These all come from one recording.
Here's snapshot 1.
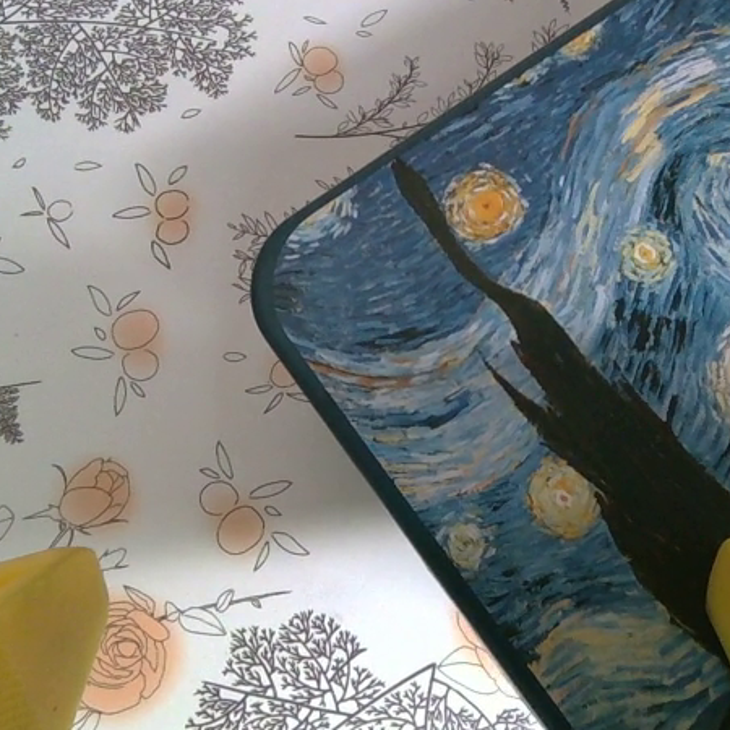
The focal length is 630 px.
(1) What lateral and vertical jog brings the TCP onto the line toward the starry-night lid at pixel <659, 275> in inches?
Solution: right: 1.5 inches, up: 1.5 inches
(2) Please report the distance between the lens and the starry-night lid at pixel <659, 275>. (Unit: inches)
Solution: 4.0 inches
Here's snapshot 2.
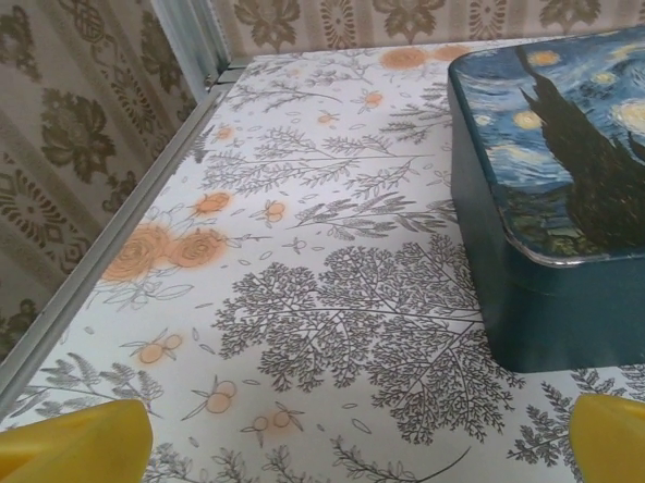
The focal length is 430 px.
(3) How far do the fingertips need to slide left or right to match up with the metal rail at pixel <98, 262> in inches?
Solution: left: 6.5 inches
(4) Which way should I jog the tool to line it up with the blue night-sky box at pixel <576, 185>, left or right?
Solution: right
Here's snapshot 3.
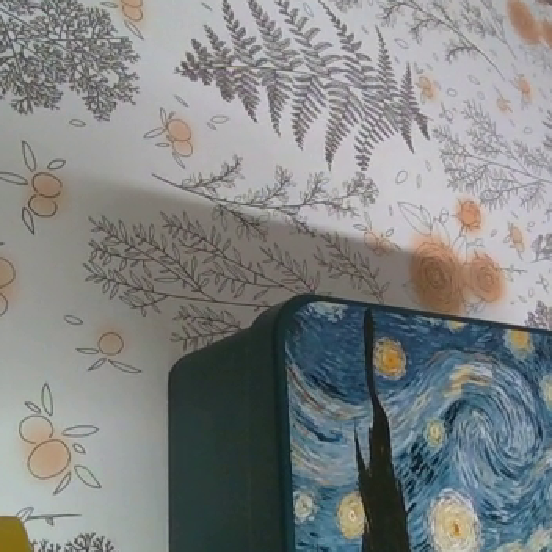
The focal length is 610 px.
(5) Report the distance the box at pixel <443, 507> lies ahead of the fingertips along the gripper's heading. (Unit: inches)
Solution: 2.8 inches
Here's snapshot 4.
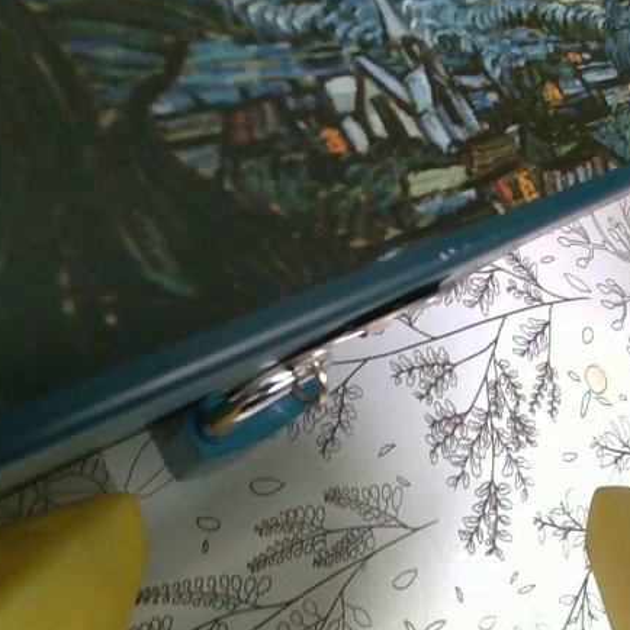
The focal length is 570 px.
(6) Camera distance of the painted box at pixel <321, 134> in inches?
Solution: 2.3 inches
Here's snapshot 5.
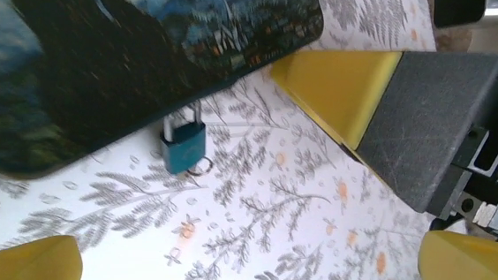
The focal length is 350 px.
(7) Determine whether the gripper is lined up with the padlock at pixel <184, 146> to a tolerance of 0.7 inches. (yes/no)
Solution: no
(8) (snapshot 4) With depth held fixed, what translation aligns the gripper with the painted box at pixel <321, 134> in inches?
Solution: left: 0.2 inches, up: 2.5 inches
